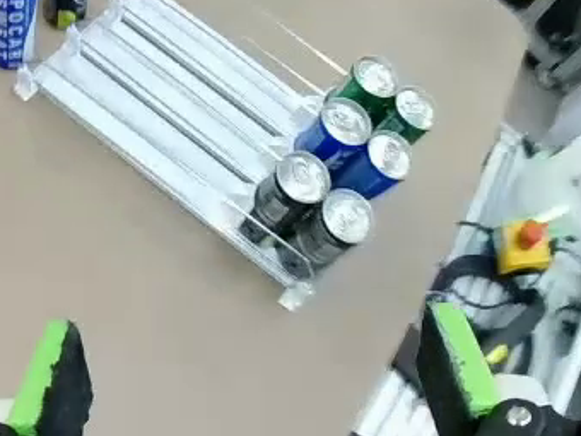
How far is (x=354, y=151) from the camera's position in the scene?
0.59m

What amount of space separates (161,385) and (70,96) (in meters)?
0.32

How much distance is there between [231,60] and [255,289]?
280mm

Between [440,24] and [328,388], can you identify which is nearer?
[328,388]

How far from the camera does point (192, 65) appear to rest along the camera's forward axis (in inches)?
27.62

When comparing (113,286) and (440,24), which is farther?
(440,24)

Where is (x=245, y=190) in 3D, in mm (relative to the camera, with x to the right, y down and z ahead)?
(-48, -29, 665)

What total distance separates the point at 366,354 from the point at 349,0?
0.50m

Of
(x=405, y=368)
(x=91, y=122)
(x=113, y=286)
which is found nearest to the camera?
(x=113, y=286)

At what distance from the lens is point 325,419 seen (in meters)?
0.61

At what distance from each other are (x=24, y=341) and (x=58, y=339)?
0.45m

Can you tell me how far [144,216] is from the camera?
616mm

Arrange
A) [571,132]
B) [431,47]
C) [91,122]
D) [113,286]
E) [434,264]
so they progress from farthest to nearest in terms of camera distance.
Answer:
[571,132] > [431,47] > [434,264] > [91,122] > [113,286]

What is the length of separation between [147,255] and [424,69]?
49.2 centimetres

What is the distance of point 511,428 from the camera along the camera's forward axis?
96 millimetres

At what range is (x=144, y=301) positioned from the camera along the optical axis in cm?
58.6

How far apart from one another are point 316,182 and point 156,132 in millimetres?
198

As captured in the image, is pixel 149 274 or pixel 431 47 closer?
pixel 149 274

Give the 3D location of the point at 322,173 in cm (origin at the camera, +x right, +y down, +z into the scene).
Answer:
(2.9, -4.0, 56.8)

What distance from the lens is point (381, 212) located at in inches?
28.99

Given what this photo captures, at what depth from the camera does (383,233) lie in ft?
2.38

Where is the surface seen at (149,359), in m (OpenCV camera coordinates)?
(-0.130, 0.136, 0.567)

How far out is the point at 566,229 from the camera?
97.5 centimetres
